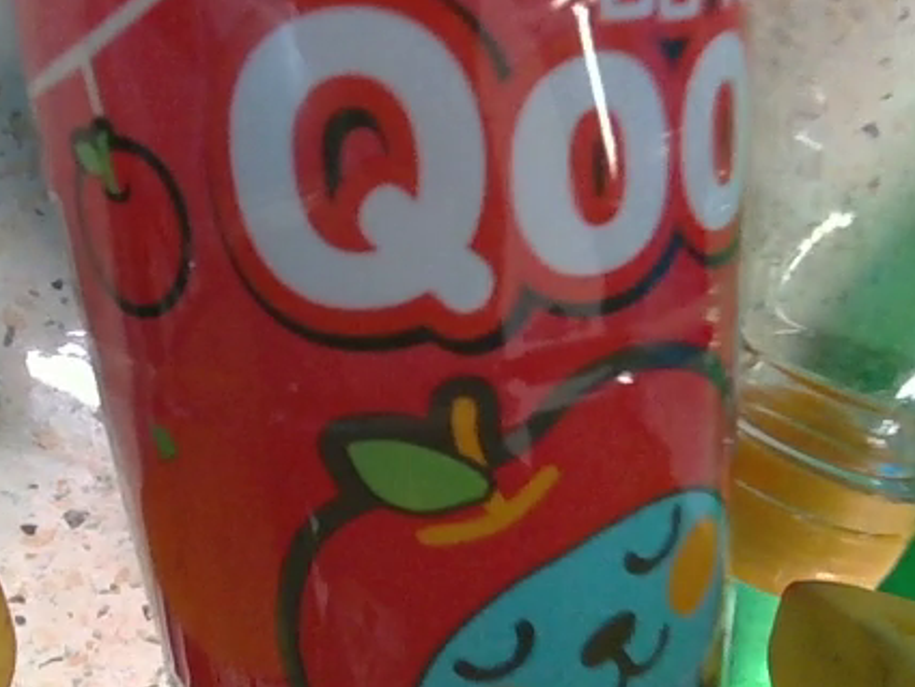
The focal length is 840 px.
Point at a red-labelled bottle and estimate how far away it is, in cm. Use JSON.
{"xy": [399, 339], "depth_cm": 5.3}
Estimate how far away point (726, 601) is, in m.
0.075
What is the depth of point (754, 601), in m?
0.136
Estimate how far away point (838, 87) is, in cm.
12.7
